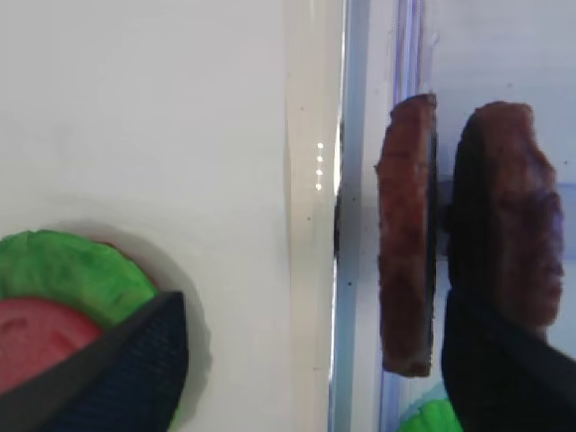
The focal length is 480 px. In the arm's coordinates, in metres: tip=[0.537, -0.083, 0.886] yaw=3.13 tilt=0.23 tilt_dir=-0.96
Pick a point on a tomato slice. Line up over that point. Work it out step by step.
Tomato slice: pixel (40, 332)
Where the gripper would land: (342, 237)
Error right in the image: about -0.127 m
Error up in the image: about -0.038 m
Image right, in the arm's axes = (cos(yaw), sin(yaw)) = (cos(3.13), sin(3.13)) = (-1.000, 0.012)
Image up, in the arm's axes = (-sin(yaw), cos(yaw)) = (-0.012, -1.000)
Move = error right * image right + error up * image up = -0.127 * (-1.000, 0.012) + (-0.038) * (-0.012, -1.000) = (0.127, 0.036) m
Target = tip + move = (0.537, -0.083) + (0.127, 0.036) = (0.664, -0.047) m
Distance to move = sqrt(0.127^2 + 0.036^2) = 0.132 m
Lined up before the move (within 0.02 m)? 0.132 >= 0.02, so no
